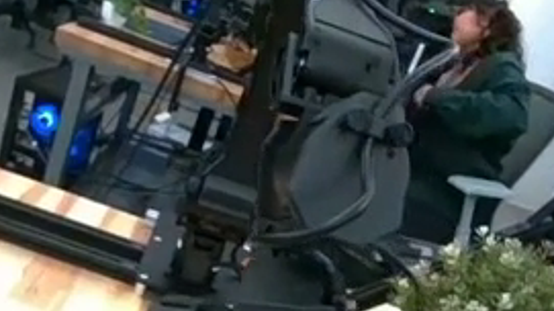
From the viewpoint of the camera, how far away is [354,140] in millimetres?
354

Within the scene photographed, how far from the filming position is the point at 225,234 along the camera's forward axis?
0.748m

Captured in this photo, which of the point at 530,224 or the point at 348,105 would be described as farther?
the point at 530,224

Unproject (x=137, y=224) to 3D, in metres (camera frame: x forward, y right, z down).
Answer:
(0.898, -0.193, 0.094)

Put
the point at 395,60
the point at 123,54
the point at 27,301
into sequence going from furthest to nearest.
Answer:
the point at 123,54
the point at 27,301
the point at 395,60

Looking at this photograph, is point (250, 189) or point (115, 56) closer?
point (250, 189)

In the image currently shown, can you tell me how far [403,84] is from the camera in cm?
39.7

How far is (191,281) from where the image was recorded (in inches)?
29.68

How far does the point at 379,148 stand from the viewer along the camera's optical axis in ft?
1.173

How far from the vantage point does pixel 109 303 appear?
27.37 inches

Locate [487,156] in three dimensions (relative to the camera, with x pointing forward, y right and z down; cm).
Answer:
(253.5, 75.7, 1.3)

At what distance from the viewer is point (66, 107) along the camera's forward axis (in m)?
2.011

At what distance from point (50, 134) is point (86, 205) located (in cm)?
168.4

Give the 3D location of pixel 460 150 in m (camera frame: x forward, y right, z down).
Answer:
(2.535, 0.662, -0.010)

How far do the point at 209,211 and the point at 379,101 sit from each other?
38.4 cm

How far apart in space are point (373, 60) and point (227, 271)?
409 millimetres

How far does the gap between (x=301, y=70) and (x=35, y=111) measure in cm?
226.6

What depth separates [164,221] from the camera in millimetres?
863

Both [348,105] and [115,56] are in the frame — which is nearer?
[348,105]

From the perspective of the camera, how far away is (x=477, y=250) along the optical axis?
69.3 centimetres

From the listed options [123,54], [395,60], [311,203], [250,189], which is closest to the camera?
[311,203]

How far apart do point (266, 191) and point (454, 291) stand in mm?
323

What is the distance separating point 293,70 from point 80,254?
0.440 m
